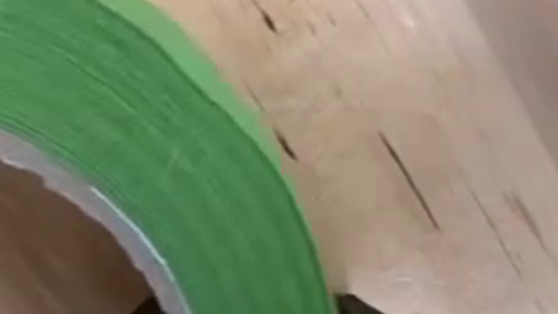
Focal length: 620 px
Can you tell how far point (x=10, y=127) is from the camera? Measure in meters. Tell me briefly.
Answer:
Somewhere near 0.073 meters.
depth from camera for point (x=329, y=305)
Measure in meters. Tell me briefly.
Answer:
0.088 meters.
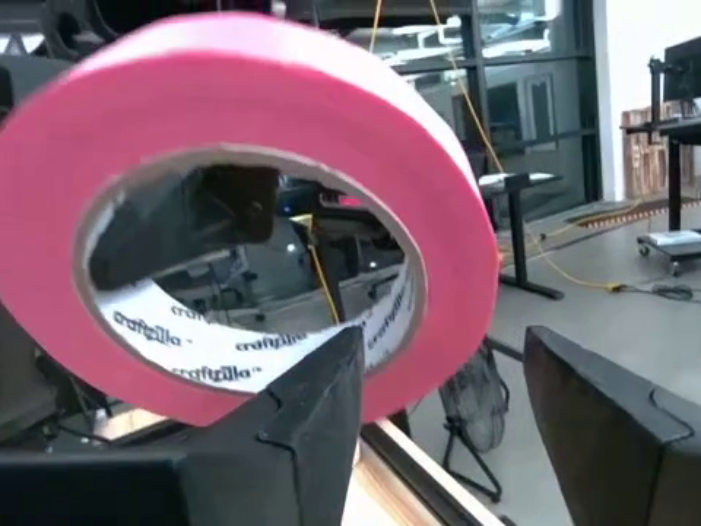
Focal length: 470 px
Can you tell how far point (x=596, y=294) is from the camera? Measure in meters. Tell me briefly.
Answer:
Somewhere near 2.969 meters.
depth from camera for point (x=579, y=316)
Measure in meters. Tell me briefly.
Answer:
2.730 meters.
